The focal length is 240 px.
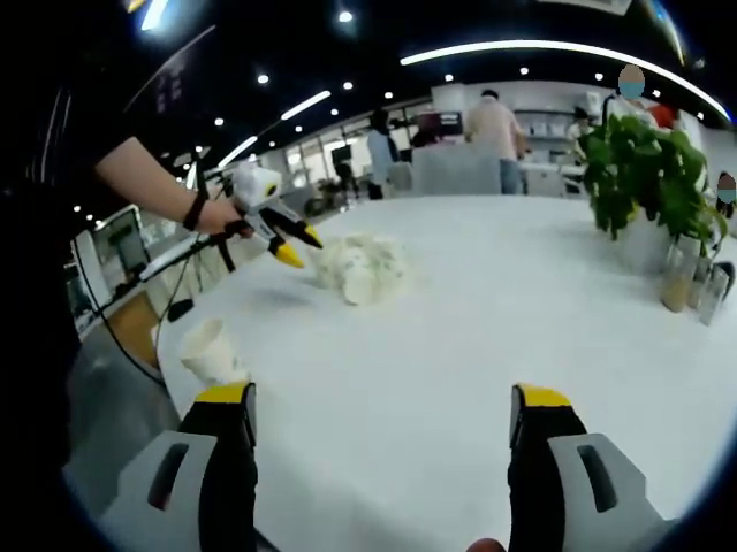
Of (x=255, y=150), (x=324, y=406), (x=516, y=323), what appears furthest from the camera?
(x=255, y=150)

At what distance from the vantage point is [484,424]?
170 mm

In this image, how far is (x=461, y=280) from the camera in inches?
15.40

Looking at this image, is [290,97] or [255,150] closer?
[290,97]

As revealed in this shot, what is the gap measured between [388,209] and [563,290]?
82.7 cm

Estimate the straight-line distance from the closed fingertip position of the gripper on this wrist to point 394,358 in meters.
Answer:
0.146

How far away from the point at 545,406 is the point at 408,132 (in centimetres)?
567.8

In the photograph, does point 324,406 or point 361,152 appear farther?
point 361,152

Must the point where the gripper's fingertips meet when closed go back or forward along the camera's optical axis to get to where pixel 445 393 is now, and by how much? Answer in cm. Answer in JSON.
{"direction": "forward", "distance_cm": 8.4}

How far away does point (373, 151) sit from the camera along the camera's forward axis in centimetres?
259.1

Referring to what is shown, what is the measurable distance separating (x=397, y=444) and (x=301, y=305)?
0.310 m

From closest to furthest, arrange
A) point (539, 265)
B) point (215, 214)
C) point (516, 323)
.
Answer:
point (516, 323) → point (215, 214) → point (539, 265)

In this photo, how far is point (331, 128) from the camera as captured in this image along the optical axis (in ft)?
15.574

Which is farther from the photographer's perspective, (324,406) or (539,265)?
(539,265)

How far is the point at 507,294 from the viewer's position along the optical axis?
0.326m

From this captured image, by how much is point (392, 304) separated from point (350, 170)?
488.7 centimetres

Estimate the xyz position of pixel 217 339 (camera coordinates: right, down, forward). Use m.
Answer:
(-0.163, 0.060, 0.199)

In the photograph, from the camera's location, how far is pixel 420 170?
3.675ft

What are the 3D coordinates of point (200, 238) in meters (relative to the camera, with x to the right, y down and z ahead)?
(-0.558, -0.128, 0.603)

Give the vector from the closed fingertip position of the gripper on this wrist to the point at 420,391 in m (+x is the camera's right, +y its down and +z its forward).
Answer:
(0.028, 0.054, 0.092)

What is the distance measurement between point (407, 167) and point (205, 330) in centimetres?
222.9

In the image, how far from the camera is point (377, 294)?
0.404m

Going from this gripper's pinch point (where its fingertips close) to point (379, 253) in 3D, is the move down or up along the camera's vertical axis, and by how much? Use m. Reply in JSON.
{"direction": "up", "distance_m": 0.097}

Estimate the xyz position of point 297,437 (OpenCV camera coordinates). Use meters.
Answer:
(-0.080, 0.152, 0.189)

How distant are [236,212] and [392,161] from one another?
2.621m

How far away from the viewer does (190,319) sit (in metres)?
0.466

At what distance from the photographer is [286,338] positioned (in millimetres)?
339
